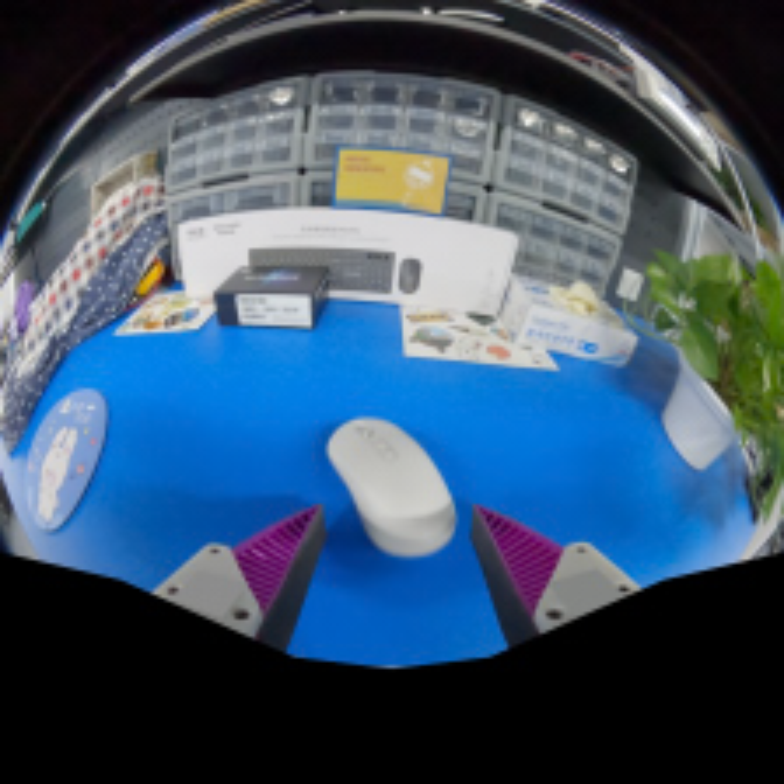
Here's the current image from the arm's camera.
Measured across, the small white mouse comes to 2 inches.
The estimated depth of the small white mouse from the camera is 7 inches.
